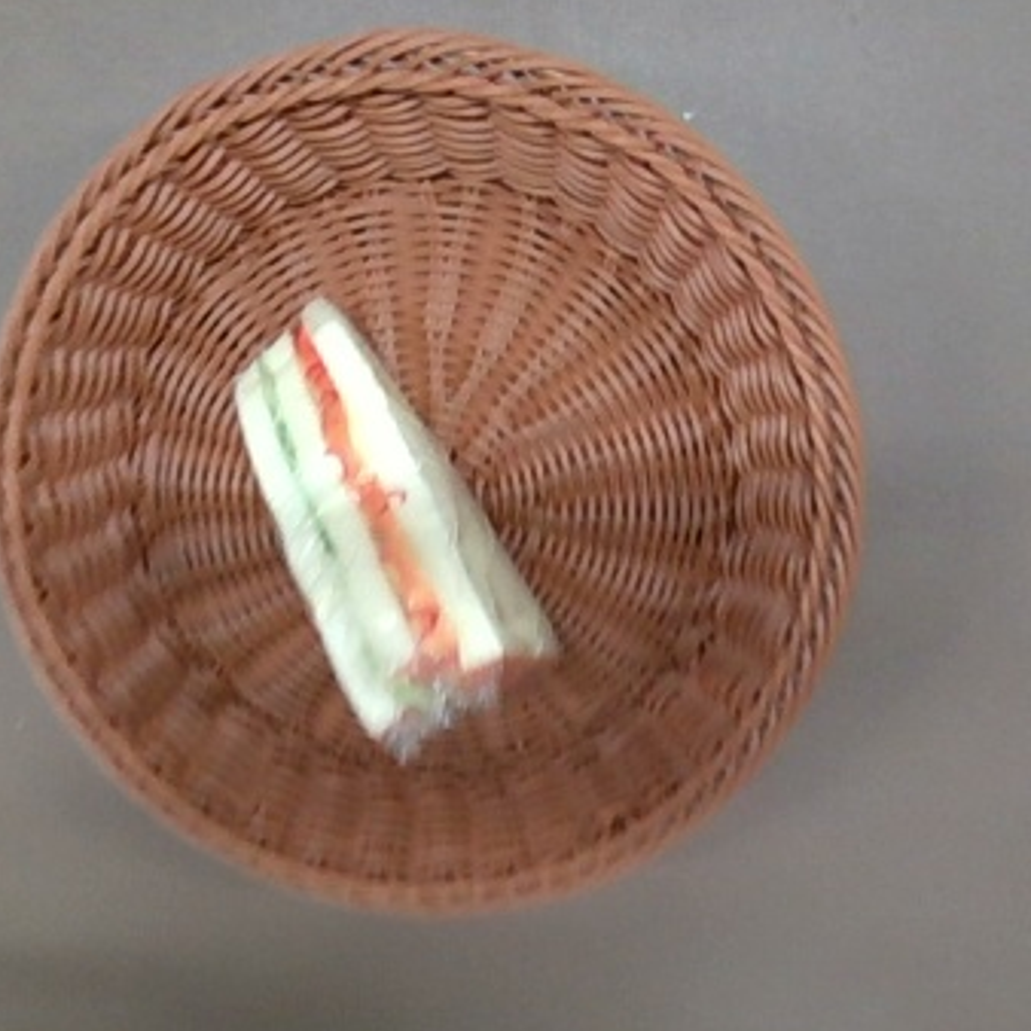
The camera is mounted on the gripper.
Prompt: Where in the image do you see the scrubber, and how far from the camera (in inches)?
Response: no scrubber in view

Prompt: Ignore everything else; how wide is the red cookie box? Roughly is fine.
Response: no red cookie box in view

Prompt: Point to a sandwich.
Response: column 388, row 526

